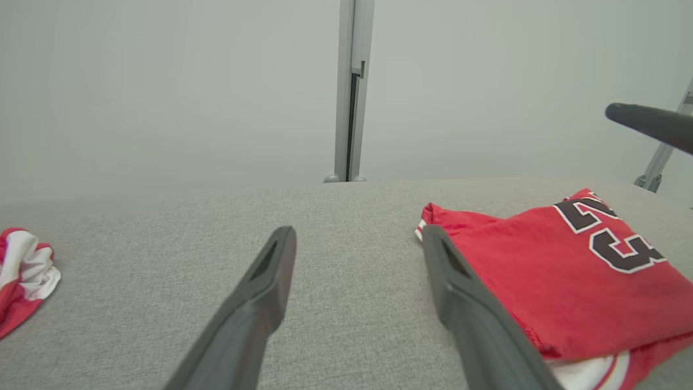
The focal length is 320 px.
sensor-to-pixel (468, 67) distance	71.2 centimeters
sensor-to-pixel (647, 25) distance	72.4 centimeters
distance between pixel (647, 25) and pixel (667, 74)	17.8 centimeters
measured depth of pixel (667, 74)	79.3 centimeters
camera depth of pixel (125, 65)	60.7 centimeters
